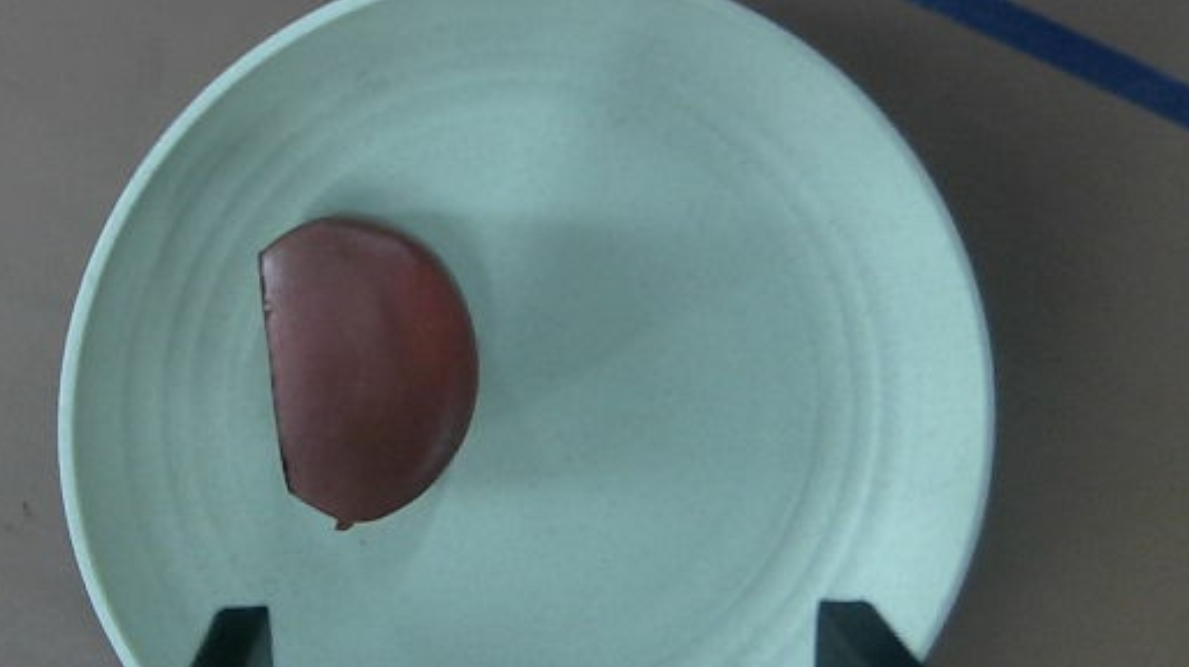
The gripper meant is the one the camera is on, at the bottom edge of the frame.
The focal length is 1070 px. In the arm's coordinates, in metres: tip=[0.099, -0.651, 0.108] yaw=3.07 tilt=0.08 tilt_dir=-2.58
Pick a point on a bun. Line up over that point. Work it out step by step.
Bun: at (376, 369)
Spot straight below the gripper: (483, 485)
Gap right in the picture ≈ -0.024 m
Gap up in the picture ≈ 0.031 m
Picture right, in the arm's axes = (cos(yaw), sin(yaw)) = (cos(3.07), sin(3.07)) = (-0.997, 0.072)
Picture up, in the arm's axes = (-sin(yaw), cos(yaw)) = (-0.072, -0.997)
Move = gap right * picture right + gap up * picture up = -0.024 * (-0.997, 0.072) + 0.031 * (-0.072, -0.997) = (0.022, -0.033) m
New position = tip + move = (0.099, -0.651) + (0.022, -0.033) = (0.121, -0.684) m
Distance to move = sqrt(0.022^2 + (-0.033)^2) = 0.040 m
Lined up to begin with (within 0.02 m)? 0.040 >= 0.02, so no
